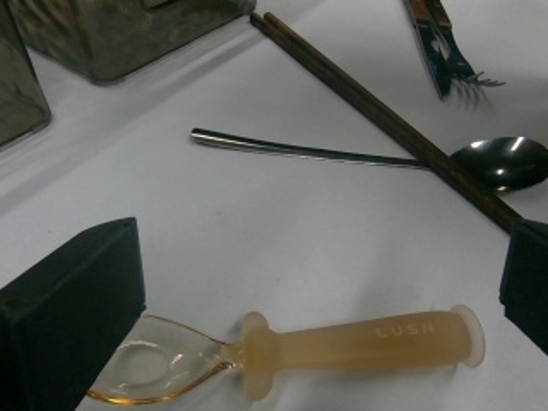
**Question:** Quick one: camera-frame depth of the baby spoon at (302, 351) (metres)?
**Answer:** Approx. 0.117 m.

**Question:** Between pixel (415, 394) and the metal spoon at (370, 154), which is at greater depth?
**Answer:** The metal spoon at (370, 154).

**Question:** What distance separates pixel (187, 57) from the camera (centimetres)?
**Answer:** Approx. 23.7 cm.

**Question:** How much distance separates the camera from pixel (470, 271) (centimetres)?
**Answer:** Approx. 15.7 cm.

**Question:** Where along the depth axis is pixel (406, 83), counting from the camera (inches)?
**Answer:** Approx. 9.9 in.

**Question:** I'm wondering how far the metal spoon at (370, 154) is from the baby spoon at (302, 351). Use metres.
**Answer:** Approx. 0.118 m.

